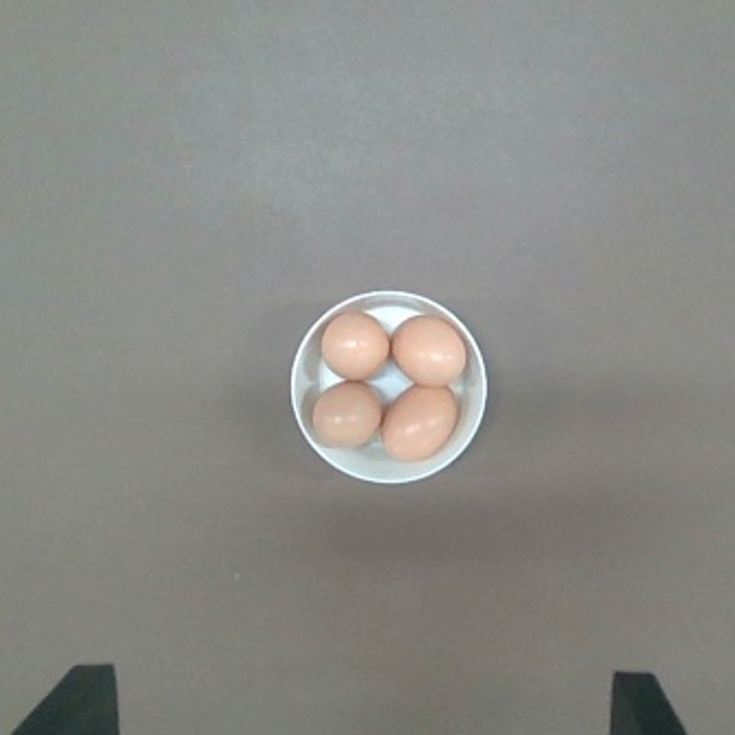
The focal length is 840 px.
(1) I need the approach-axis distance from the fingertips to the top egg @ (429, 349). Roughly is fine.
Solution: 35 centimeters
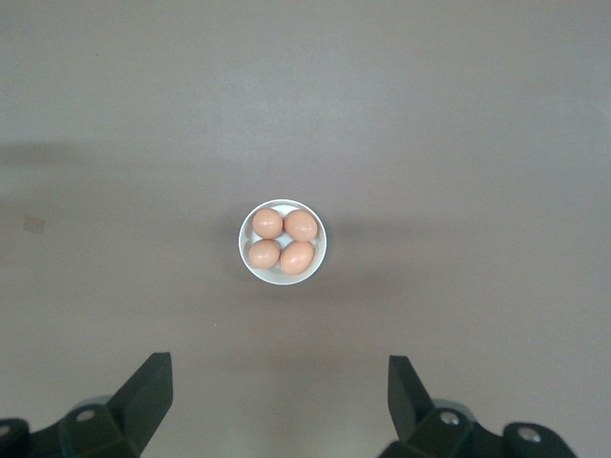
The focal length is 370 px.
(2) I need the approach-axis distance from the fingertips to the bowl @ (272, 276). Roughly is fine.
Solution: 35 centimeters
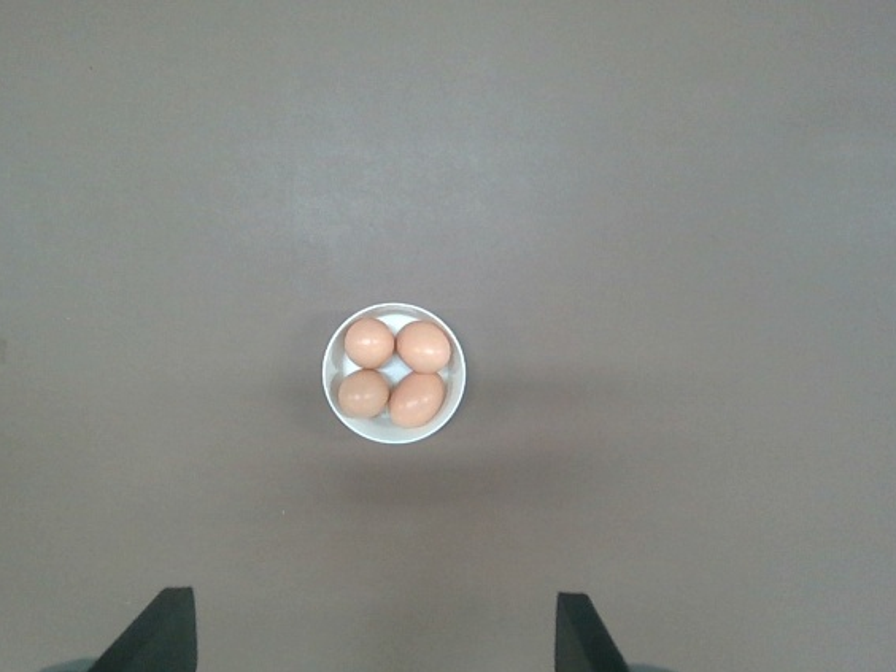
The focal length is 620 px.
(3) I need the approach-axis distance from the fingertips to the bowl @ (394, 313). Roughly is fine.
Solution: 39 centimeters
